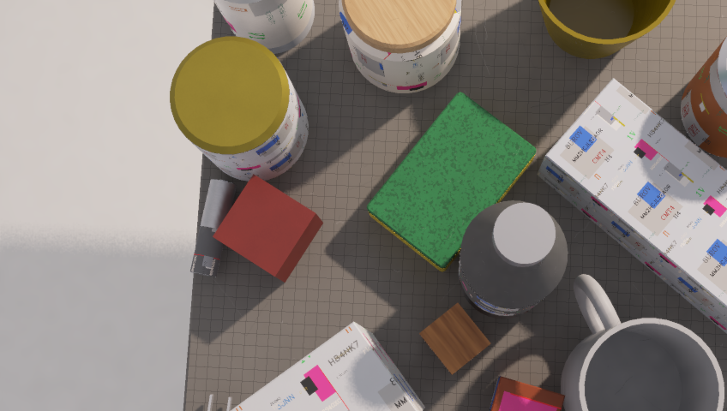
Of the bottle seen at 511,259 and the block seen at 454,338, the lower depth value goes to the bottle.
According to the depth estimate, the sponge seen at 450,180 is 79.1 centimeters from the camera.
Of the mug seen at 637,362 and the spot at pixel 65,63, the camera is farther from the spot at pixel 65,63.
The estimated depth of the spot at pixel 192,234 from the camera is 172.3 centimeters.
